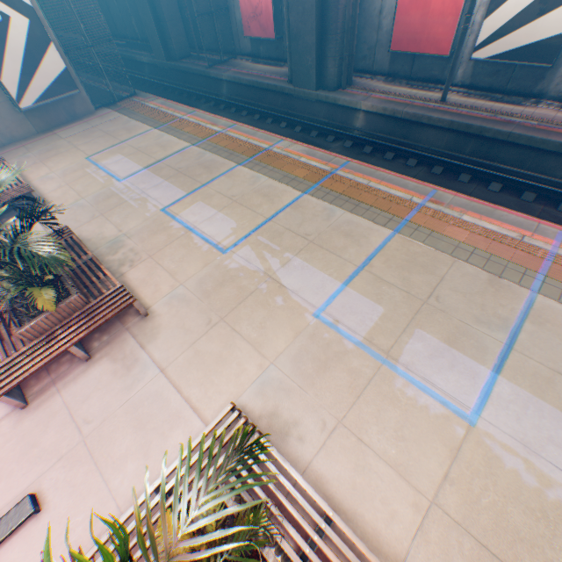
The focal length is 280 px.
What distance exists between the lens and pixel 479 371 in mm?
4797

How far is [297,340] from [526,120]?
1203cm

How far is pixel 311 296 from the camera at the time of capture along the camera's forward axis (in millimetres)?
6125

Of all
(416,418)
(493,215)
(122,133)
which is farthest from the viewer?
(122,133)

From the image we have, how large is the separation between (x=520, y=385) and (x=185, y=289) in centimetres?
664

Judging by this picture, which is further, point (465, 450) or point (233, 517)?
point (465, 450)

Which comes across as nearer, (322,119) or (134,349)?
(134,349)

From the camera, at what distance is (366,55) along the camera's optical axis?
45.8 feet

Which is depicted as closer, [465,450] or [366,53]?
[465,450]

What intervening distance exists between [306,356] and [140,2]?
2609 centimetres

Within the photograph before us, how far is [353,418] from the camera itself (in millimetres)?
4523

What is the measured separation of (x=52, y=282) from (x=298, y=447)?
19.3 feet

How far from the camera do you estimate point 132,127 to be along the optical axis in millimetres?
13250

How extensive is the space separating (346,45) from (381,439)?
15329 millimetres

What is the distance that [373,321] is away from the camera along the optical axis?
220 inches

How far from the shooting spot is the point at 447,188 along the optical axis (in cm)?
1013

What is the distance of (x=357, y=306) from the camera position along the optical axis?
230 inches

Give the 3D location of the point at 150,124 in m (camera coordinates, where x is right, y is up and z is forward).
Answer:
(-6.21, 7.47, 13.39)

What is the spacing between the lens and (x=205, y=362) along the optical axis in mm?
5379

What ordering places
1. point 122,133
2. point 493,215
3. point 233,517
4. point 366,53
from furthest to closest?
1. point 366,53
2. point 122,133
3. point 493,215
4. point 233,517

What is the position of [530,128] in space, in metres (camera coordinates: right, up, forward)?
(8.75, 5.34, 9.84)

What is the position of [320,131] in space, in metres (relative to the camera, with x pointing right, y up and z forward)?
(1.90, 7.28, 13.66)

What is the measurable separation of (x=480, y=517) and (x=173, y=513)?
3984 millimetres
